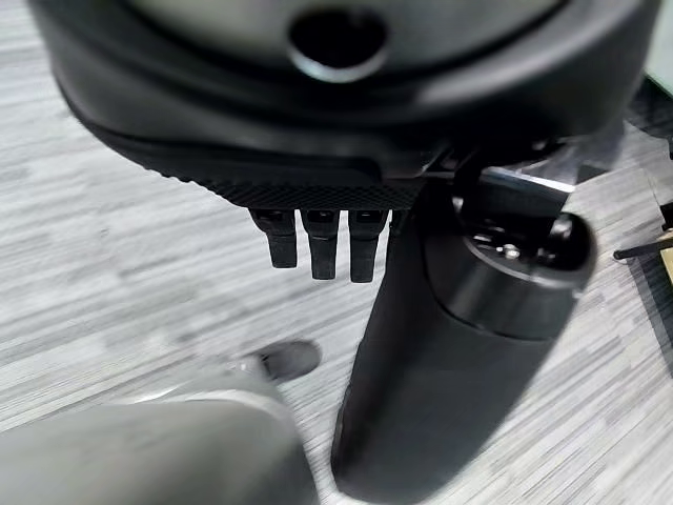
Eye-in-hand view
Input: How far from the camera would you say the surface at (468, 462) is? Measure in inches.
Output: 3.0
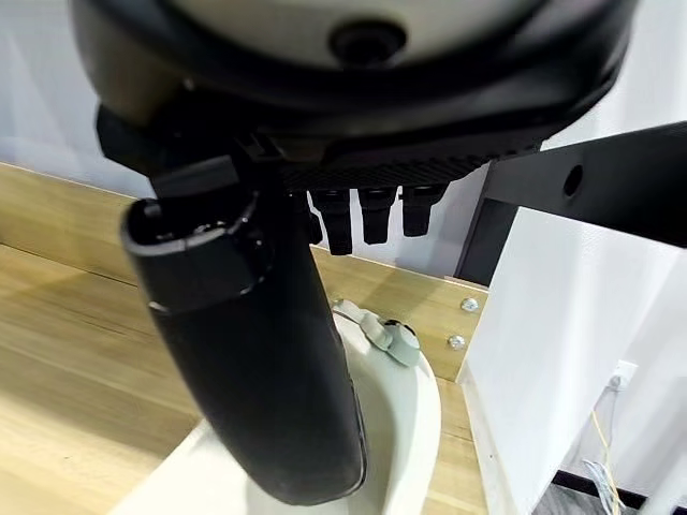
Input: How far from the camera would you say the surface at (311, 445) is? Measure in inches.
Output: 3.2
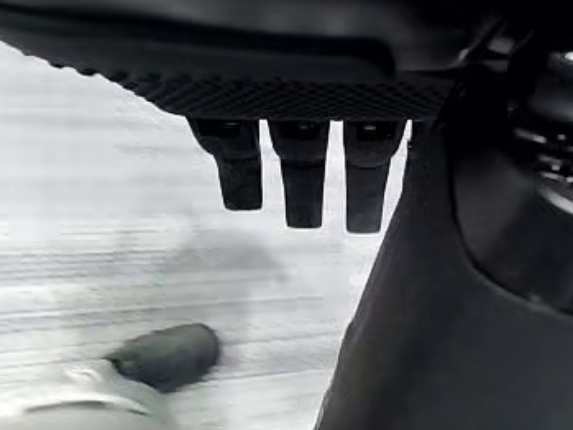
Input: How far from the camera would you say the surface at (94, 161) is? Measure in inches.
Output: 22.4
